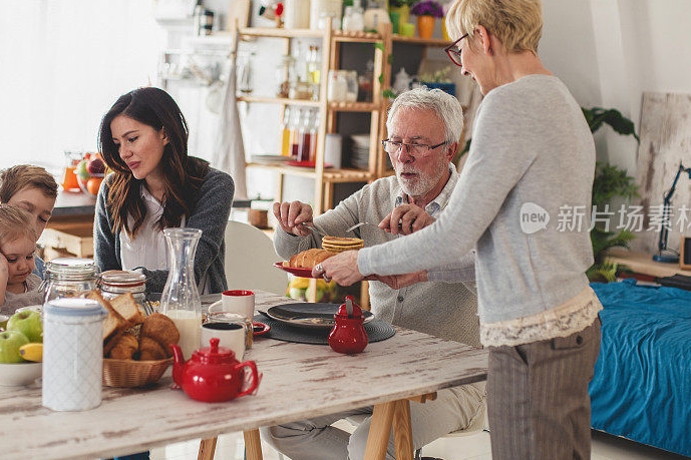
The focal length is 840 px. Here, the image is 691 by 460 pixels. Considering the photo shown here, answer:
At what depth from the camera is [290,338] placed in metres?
2.05

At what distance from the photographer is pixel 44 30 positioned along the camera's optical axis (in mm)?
7523

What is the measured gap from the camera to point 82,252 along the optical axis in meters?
4.03

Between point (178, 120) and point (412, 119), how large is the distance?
729 mm

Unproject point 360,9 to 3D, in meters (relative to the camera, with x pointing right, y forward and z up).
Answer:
(0.09, 5.06, 1.33)

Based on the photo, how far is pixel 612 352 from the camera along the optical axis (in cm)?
377

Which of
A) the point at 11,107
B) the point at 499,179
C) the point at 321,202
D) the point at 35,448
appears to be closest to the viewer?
the point at 35,448

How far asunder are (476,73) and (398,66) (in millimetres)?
4078

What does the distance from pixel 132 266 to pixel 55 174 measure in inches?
140

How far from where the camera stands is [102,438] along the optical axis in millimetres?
1366

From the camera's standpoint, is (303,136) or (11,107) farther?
(11,107)

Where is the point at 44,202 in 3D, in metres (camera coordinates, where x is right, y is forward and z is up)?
(-0.92, 2.57, 0.08)

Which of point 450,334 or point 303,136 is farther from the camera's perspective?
point 303,136

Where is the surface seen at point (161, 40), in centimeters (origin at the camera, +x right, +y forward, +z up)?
(-157, 721, 162)

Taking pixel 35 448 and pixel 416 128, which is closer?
pixel 35 448

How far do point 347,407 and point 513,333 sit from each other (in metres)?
0.36

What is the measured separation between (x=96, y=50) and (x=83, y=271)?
6.52 meters

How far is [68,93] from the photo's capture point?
7692mm

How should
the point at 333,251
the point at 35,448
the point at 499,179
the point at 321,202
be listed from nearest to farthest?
1. the point at 35,448
2. the point at 499,179
3. the point at 333,251
4. the point at 321,202

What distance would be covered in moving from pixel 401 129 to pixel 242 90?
3159 mm

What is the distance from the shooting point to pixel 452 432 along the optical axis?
242 cm

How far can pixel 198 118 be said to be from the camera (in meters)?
6.61

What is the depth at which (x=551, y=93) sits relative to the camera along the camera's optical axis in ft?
5.47
